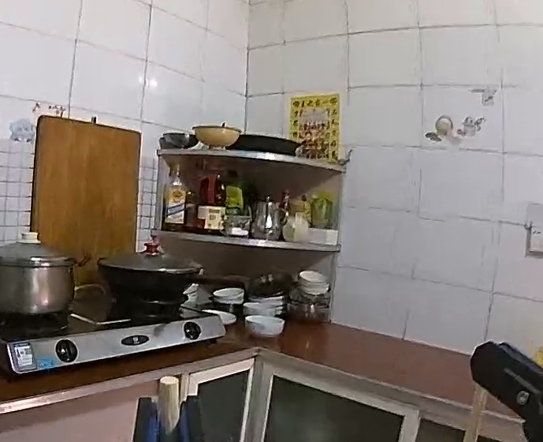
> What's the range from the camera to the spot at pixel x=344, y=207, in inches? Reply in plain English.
Along the camera's viewing axis, the spot at pixel x=344, y=207 is 78.7in out.
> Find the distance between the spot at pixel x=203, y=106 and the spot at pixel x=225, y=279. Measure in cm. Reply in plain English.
The spot at pixel x=203, y=106 and the spot at pixel x=225, y=279 sit about 76.4cm from each other.
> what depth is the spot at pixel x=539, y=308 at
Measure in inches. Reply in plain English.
In this image, the depth of the spot at pixel x=539, y=308 is roughly 60.1in.
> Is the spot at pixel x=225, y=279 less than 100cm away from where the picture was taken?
no
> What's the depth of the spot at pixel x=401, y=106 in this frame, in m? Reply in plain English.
The range from the camera to the spot at pixel x=401, y=106 is 1.875m.
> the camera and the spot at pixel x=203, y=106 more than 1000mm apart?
yes
